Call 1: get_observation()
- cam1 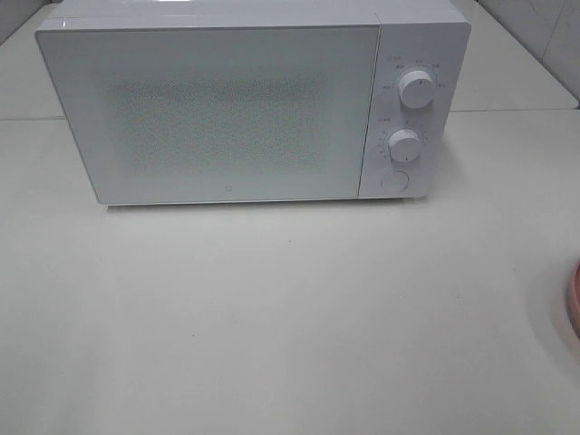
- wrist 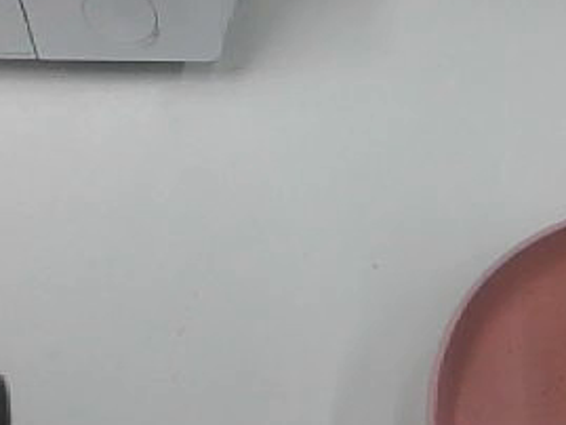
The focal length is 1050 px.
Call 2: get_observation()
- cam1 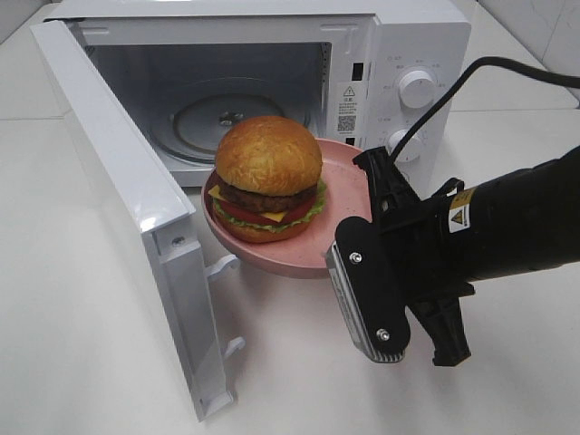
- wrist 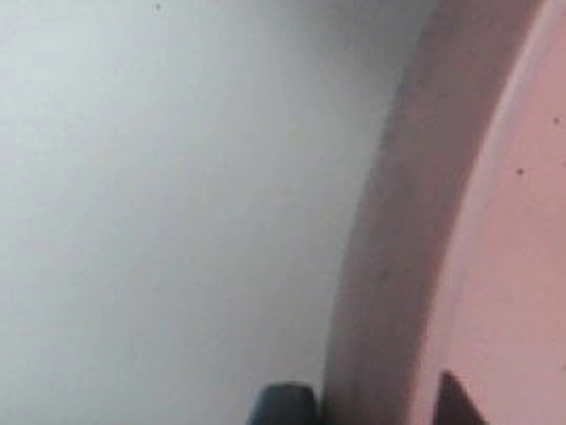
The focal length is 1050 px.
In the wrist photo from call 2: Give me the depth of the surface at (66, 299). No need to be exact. Its depth is about 22 centimetres.
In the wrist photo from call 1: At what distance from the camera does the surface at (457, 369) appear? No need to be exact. About 39 centimetres.
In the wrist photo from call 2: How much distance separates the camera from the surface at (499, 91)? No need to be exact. About 9 centimetres.
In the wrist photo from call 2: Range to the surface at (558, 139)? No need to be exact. Roughly 14 centimetres.
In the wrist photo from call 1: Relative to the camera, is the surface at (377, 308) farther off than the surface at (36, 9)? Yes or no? No.
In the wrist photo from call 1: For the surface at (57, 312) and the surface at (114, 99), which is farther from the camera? The surface at (114, 99), I'd say.
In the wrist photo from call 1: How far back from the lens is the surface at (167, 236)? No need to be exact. It's 46 centimetres away.
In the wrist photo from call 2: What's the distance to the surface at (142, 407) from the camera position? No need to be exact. Roughly 23 centimetres from the viewpoint.
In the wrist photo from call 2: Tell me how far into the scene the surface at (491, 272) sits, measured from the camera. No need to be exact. About 13 centimetres from the camera.
